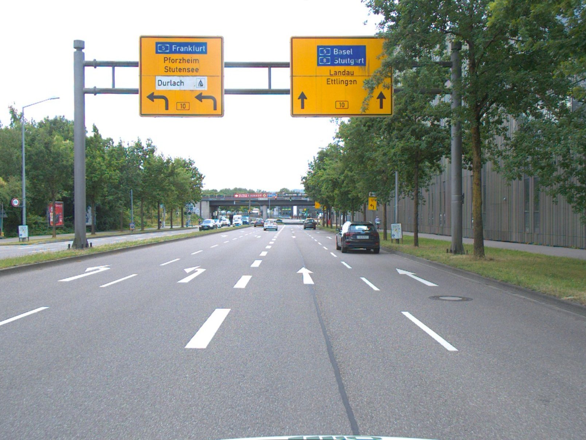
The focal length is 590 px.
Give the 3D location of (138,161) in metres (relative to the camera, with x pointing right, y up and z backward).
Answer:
(-20.38, 7.34, -78.63)

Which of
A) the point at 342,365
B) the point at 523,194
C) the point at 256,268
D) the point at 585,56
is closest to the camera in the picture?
the point at 342,365

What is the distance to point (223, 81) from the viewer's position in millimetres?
22800

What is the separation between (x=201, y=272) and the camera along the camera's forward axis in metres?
16.6

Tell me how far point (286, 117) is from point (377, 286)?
11018mm

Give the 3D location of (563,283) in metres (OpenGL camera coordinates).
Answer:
(5.77, -1.30, -12.53)

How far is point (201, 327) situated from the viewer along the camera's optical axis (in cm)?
829

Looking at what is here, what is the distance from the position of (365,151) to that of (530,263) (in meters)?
24.7

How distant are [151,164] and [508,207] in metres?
53.1

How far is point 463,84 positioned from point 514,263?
18.4 ft

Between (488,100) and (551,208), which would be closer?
(488,100)

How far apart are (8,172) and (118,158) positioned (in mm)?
15527

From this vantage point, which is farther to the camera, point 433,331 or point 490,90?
point 490,90

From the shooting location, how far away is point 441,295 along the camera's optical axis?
12089 millimetres

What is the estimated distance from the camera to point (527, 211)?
32.6 meters

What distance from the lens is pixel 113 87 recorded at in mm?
22972

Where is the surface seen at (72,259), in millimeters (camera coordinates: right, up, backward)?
(-7180, -1237, -19400)

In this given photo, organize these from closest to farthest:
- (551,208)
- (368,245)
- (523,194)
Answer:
(368,245), (551,208), (523,194)

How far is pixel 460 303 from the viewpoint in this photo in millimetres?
10895

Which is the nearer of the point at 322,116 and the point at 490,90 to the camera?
the point at 490,90

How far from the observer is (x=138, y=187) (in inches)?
2800

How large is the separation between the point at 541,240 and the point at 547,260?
12.4 m

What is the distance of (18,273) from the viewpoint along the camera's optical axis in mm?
15562
